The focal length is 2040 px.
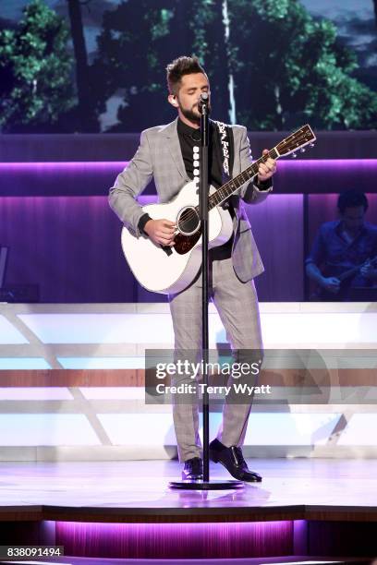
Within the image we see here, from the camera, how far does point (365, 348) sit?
9984 millimetres

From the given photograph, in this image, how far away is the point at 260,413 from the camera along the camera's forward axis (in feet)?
32.5

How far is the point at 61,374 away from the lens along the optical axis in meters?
10.0

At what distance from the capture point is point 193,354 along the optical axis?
7.58 meters

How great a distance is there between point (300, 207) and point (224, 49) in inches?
54.4

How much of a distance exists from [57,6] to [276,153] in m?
9.57

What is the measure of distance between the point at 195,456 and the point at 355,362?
2.60 metres

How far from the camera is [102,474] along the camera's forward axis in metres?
8.40

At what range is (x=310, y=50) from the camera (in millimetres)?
16203

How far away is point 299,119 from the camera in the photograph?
1619 cm

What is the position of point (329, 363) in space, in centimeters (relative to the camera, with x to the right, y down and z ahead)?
(69, 40, 1000)

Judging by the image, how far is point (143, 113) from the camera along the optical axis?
16.2m

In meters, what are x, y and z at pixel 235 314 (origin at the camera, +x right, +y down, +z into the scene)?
(0.17, 0.12, 7.62)

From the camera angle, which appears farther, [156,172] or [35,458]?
[35,458]

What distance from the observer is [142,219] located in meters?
7.48

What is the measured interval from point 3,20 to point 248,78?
79.5 inches

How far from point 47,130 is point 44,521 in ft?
33.1

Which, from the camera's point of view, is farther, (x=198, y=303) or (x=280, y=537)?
(x=198, y=303)

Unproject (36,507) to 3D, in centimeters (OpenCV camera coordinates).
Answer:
(-47, 70, 633)

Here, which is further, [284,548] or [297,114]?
[297,114]

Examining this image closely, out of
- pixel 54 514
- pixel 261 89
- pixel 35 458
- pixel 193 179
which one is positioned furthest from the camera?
pixel 261 89

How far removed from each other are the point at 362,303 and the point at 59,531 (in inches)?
153

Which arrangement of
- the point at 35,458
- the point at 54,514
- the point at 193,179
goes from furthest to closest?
the point at 35,458, the point at 193,179, the point at 54,514
